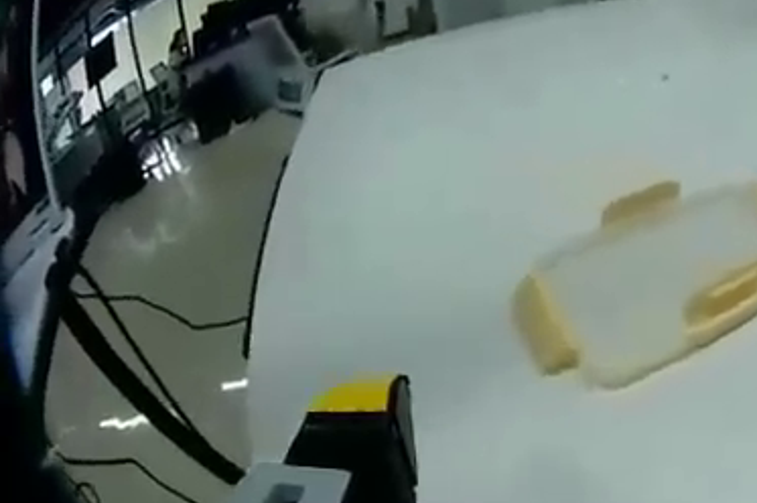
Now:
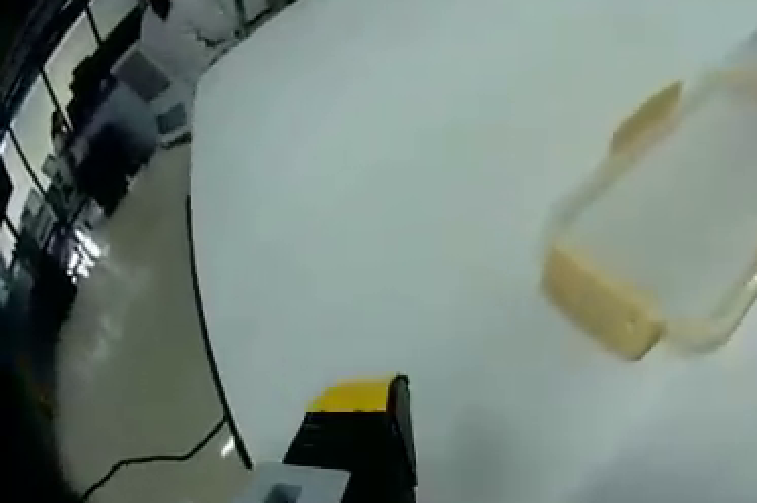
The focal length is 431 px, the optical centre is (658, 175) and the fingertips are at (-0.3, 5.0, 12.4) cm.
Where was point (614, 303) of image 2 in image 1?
[552, 333]
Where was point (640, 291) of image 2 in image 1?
[575, 330]
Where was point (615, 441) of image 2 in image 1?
[503, 429]
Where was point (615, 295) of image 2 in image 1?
[556, 327]
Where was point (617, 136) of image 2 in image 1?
[608, 212]
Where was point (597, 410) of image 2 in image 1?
[502, 404]
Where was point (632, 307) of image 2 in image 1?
[563, 339]
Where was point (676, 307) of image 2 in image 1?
[596, 349]
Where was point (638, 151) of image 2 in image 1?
[629, 228]
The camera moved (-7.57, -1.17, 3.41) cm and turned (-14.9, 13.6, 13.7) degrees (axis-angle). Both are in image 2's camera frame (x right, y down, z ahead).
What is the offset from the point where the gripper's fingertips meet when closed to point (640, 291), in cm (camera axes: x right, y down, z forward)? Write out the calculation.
Same point in image 1: (575, 330)
Lens distortion: small
Without the rotation = (575, 330) rotated by (14.9, -13.6, -13.7) degrees = (499, 245)
Parallax in x = 499 - 640 = -141 px
Pixels from centre = 499 - 658 = -159 px
Depth = (focal length * move right - pixels from centre * move ahead) / parallax = (431 * (-7.57) - (-159) * 3.41) / (-141) = (-3262.67 - (-542.19)) / (-141) = -2720.48 / (-141) = 19.3 cm
Right of the camera = (x - centre x) * depth / focal length = (640 - 658) * 19.3 / 431 = -0.8 cm
Down from the camera = (y - centre y) * depth / focal length = (291 - 175) * 19.3 / 431 = 5.2 cm
Offset = (right, down, depth) - fingertips = (-0.8, 5.2, 19.3) - (-0.3, 5.0, 12.4) = (-0.5, 0.2, 6.9) cm
If I closed now, would that point be between the fingertips? no
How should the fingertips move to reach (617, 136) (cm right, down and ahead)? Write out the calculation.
Same point in image 1: (608, 212)
Lens distortion: small
Without the rotation = (608, 212) rotated by (14.9, -13.6, -13.7) degrees = (496, 123)
Parallax in x = 496 - 617 = -121 px
Pixels from centre = 496 - 658 = -162 px
Depth = (focal length * move right - pixels from centre * move ahead) / parallax = (431 * (-7.57) - (-162) * 3.41) / (-121) = (-3262.67 - (-552.42)) / (-121) = -2710.25 / (-121) = 22.4 cm
Right of the camera = (x - centre x) * depth / focal length = (617 - 658) * 22.4 / 431 = -2.1 cm
Down from the camera = (y - centre y) * depth / focal length = (136 - 175) * 22.4 / 431 = -2.0 cm
Offset = (right, down, depth) - fingertips = (-2.1, -2.0, 22.4) - (-0.3, 5.0, 12.4) = (-1.8, -7.0, 10.0) cm
If I closed now, would that point be between the fingertips? no
